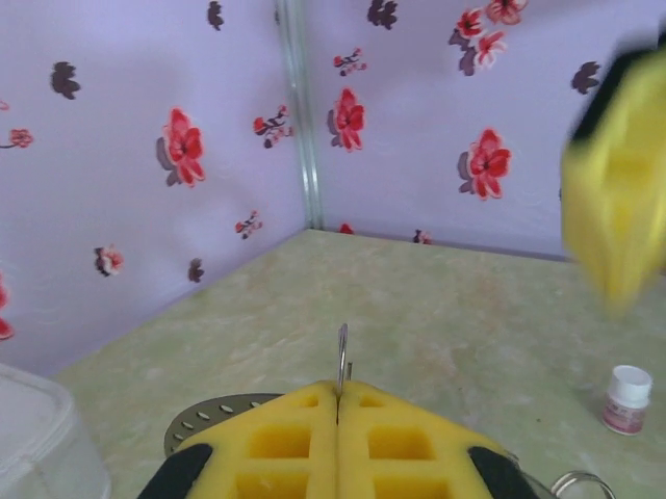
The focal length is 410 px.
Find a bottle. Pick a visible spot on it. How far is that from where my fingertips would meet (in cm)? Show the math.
Where the fingertips would meet: at (337, 377), depth ≈ 9.5 cm
Bottle: at (628, 395), depth ≈ 31.8 cm
Ahead = object depth − fingertip depth = 31.8 − 9.5 = 22.3 cm
Right of the fingertips ≈ 23.1 cm
Down from the fingertips ≈ 8.5 cm
Total distance = √(ahead² + right² + down²) = √(22.3² + 23.1² + 8.5²) = 33.2 cm
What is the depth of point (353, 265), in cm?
68.8
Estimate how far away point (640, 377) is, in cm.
31.9
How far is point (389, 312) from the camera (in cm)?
54.1
